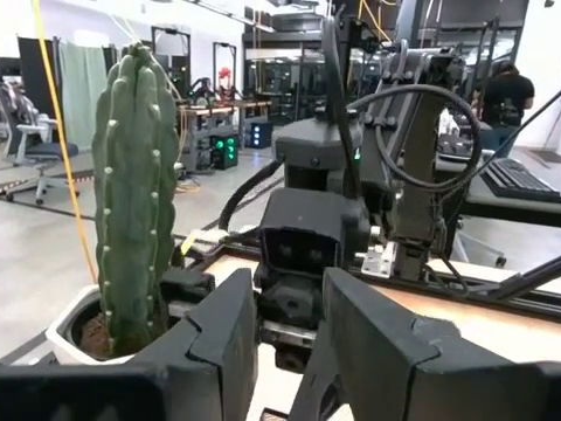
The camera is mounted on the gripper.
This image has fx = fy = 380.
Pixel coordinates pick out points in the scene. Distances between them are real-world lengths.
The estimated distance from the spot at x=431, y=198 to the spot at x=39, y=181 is 4.24 metres.
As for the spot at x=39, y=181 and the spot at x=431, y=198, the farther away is the spot at x=39, y=181.
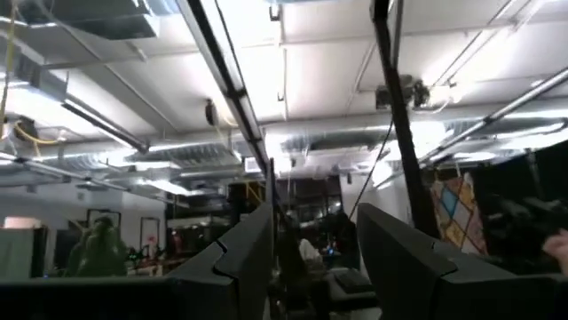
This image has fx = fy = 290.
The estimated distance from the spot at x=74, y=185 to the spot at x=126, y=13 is 4.51 metres.
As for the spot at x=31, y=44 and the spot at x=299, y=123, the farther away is the spot at x=299, y=123.
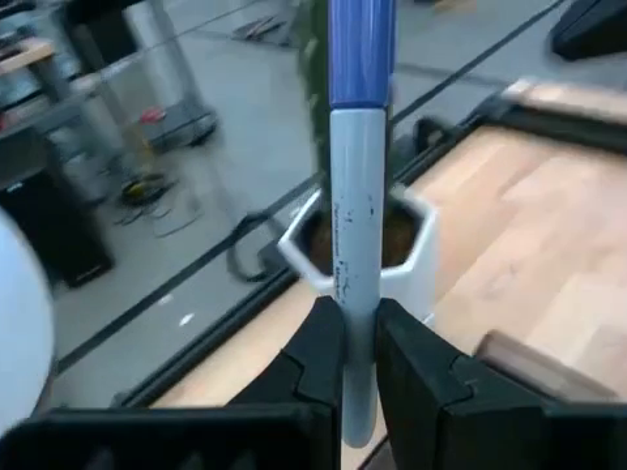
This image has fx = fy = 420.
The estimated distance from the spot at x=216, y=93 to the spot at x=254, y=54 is 0.78 metres.
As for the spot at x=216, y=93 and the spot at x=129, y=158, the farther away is the spot at x=216, y=93.
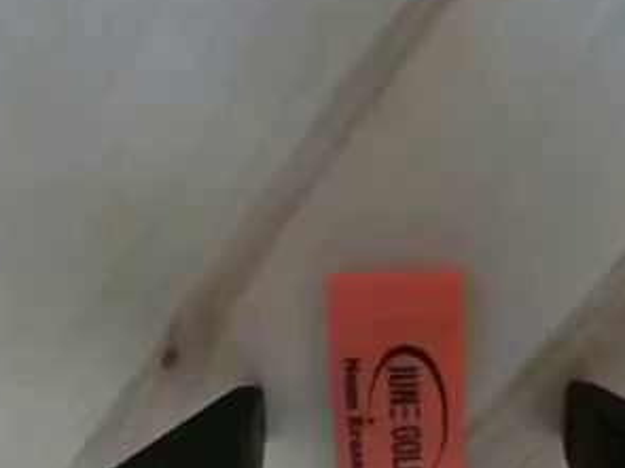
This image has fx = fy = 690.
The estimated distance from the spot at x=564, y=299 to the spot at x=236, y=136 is 0.06 metres.
